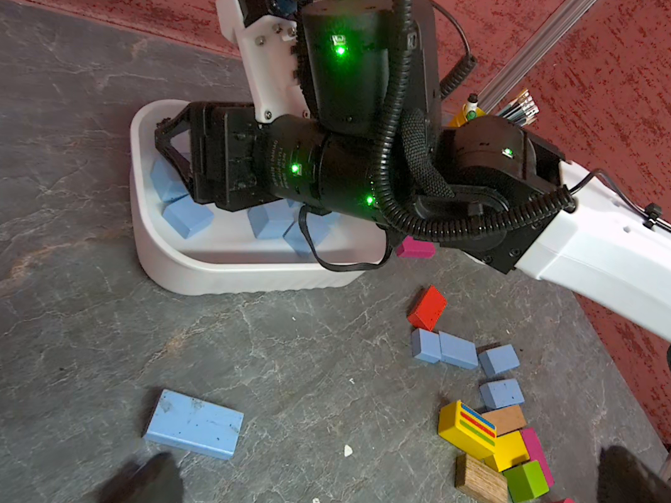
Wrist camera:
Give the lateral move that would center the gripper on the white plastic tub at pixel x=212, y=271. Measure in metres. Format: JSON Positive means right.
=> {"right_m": -0.130}
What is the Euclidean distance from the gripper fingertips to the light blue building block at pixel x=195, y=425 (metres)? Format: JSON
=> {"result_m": 0.257}
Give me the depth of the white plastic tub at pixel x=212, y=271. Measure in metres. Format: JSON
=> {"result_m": 0.312}
